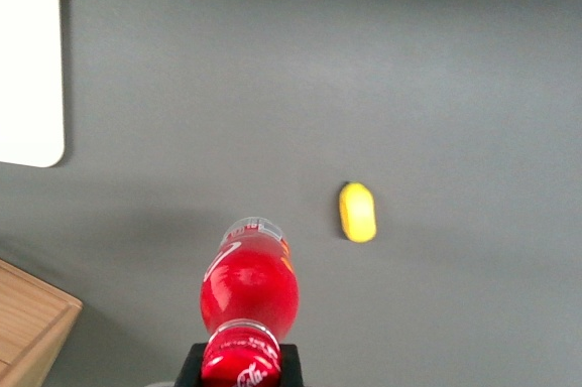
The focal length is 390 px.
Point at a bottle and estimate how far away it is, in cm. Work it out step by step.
Pixel: (249, 288)
Edge pixels: (202, 316), (295, 316)
Size in pixels = 295 - 202 = 93 px
Physical size ≈ 4.6 cm
Distance from the camera = focal length * physical size / size in pixels = 390 * 4.6 / 93 = 19.3 cm
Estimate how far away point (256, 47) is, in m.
0.495
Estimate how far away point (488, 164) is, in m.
0.550
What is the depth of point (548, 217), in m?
0.579
